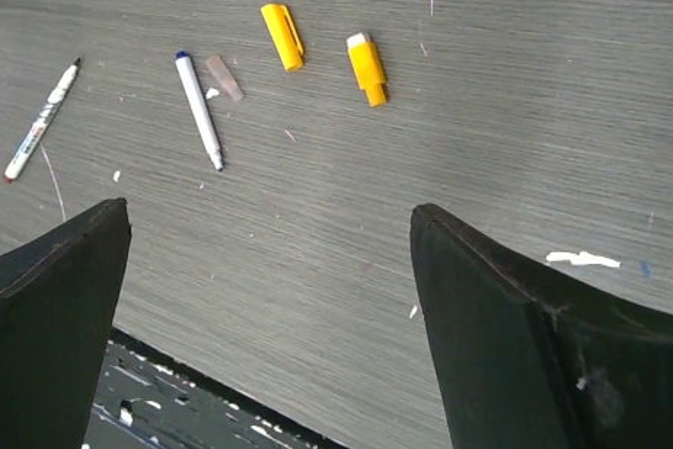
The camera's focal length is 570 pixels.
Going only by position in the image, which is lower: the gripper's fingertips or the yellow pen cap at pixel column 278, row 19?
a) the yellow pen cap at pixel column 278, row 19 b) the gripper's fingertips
b

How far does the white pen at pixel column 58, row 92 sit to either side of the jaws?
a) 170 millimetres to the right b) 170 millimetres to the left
b

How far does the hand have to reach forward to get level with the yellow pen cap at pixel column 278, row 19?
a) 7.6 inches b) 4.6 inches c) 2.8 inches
a

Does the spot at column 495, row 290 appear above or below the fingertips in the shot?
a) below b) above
a

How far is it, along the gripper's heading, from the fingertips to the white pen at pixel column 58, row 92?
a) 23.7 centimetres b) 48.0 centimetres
a

